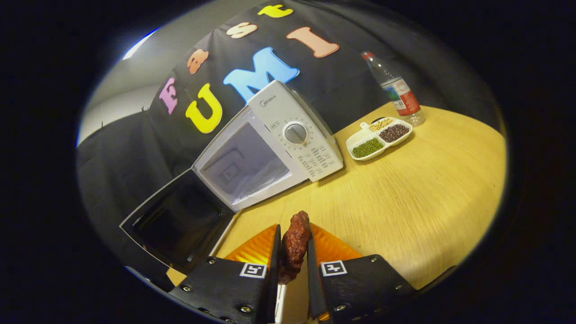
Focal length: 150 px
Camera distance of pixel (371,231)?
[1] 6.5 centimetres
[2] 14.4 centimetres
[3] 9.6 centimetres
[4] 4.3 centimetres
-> [2]
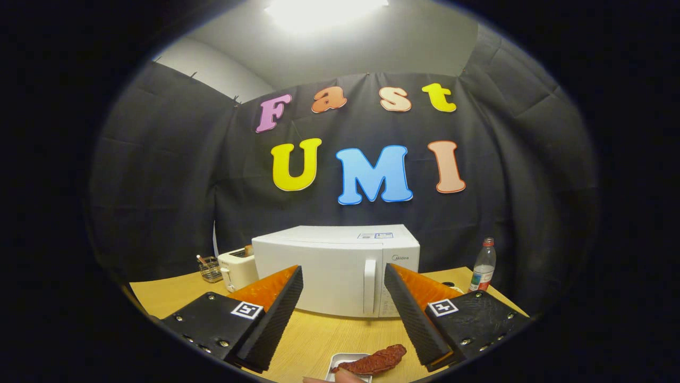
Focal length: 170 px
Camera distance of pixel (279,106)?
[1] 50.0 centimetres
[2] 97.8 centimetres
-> [2]
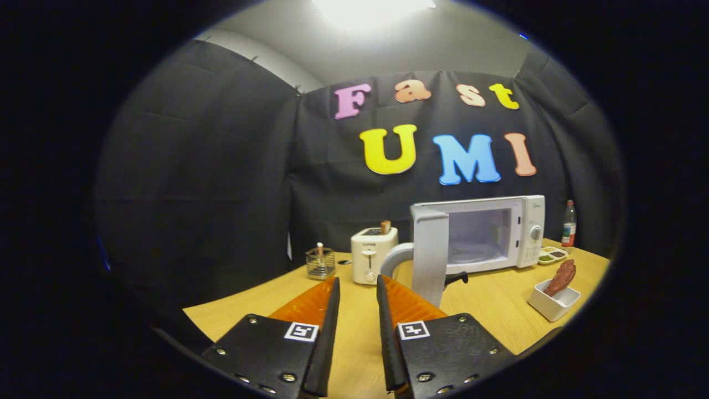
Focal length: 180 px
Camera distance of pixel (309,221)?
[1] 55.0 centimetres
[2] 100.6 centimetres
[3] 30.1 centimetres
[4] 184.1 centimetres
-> [2]
